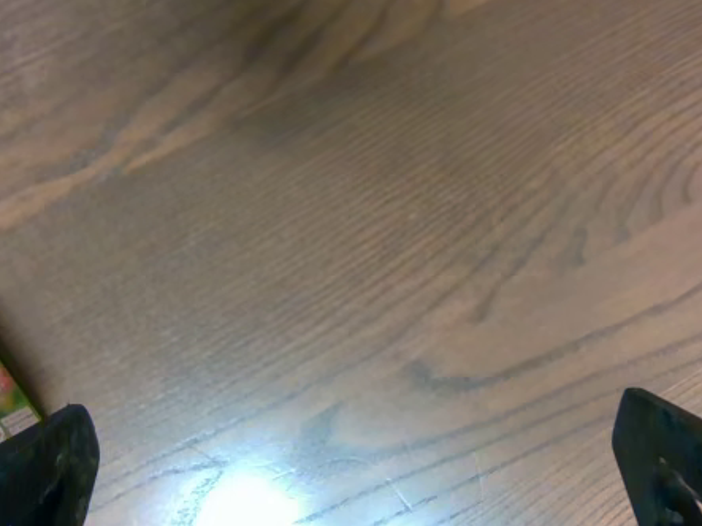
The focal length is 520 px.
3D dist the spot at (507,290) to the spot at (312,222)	5 in
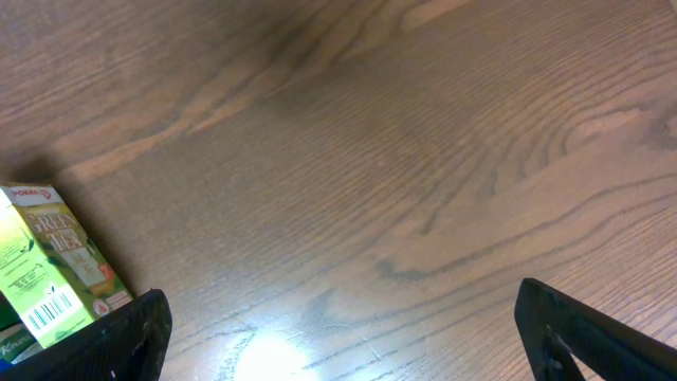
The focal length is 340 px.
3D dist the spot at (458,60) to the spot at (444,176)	4 in
